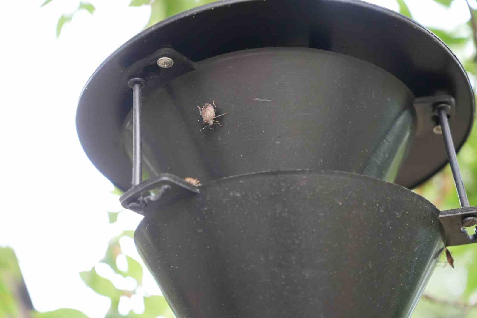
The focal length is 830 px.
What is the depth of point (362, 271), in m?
0.495
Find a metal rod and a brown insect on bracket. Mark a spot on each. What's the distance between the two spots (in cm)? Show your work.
Metal rod: at (137, 129), depth ≈ 53.1 cm
Brown insect on bracket: at (209, 115), depth ≈ 53.5 cm
Difference in the image plane ≈ 4.7 cm
Depth difference = 53.5 - 53.1 = 0.4 cm
Total distance = sqrt(difference in the image plane^2 + depth difference^2) = sqrt(4.7^2 + 0.4^2) = 4.7 cm
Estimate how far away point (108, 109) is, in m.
0.593
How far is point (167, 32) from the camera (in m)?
0.532
